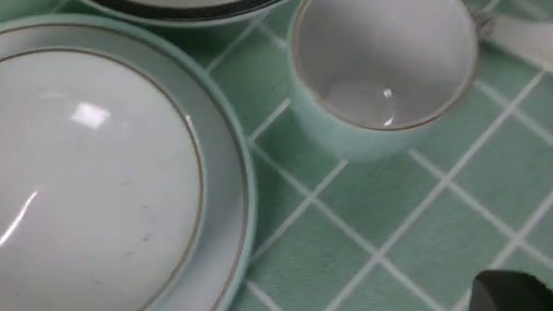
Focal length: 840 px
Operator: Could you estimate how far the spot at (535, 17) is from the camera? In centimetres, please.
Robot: 42.5
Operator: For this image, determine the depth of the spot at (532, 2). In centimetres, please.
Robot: 42.7
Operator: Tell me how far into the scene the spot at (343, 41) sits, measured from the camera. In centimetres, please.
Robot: 39.3
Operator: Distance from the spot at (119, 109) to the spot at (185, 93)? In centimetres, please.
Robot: 3.4
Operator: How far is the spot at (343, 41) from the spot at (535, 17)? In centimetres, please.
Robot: 10.2
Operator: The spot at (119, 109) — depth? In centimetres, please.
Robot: 35.7
